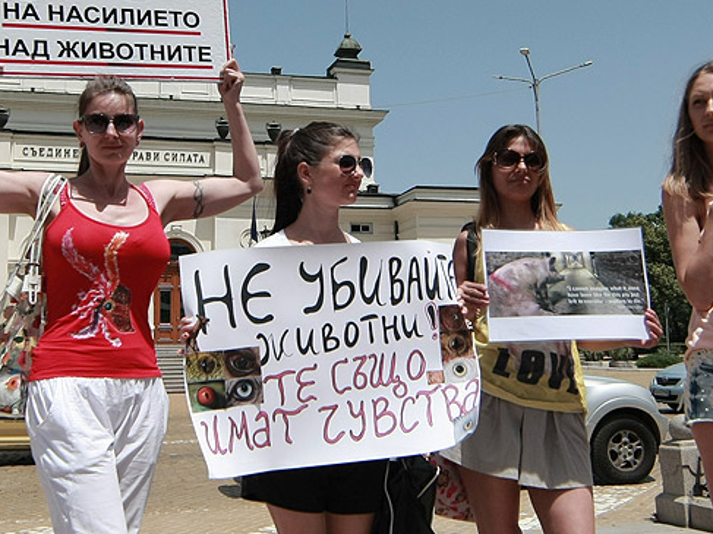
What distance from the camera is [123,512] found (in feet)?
8.96

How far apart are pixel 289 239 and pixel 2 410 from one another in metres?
1.07

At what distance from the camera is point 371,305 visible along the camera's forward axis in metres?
3.05

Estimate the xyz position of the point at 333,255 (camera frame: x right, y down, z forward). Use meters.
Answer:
(-0.08, -0.04, 3.03)

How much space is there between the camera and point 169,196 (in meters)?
3.29

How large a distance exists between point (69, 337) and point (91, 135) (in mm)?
677

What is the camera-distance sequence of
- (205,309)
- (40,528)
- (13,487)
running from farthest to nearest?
(13,487)
(40,528)
(205,309)

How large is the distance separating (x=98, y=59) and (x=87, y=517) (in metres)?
1.92

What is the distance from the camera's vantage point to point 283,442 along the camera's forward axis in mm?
2794

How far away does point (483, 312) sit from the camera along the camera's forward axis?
3.11 m

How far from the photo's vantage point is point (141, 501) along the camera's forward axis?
289 centimetres

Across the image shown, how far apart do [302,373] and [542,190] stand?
1126mm

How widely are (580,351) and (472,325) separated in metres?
0.49

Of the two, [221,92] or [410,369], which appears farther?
[221,92]

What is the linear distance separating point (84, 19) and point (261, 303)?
5.21 ft

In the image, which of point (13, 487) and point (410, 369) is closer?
point (410, 369)

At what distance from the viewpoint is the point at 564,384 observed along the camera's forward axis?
10.3ft

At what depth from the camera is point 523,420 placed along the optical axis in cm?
309

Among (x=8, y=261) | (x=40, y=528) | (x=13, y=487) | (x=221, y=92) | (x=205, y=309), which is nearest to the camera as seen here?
(x=205, y=309)

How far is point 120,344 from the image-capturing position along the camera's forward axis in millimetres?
2820

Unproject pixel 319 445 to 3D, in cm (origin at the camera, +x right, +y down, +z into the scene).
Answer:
(-11, 54, 280)

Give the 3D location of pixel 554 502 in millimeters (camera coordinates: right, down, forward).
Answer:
(620, 749, 3036)

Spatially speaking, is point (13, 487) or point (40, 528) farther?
point (13, 487)
